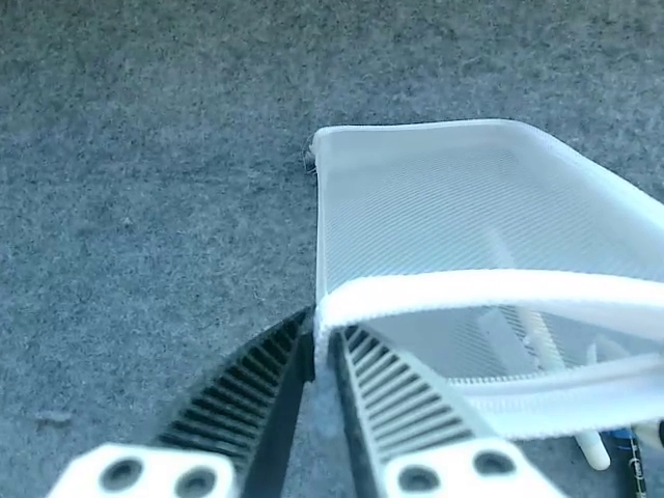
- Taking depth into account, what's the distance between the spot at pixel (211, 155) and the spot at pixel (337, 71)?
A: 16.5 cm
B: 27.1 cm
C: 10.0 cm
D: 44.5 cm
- C
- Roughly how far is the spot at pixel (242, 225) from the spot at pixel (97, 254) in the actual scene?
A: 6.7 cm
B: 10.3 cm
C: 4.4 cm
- B
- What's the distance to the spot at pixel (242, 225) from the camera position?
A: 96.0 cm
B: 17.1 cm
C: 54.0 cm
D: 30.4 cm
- D
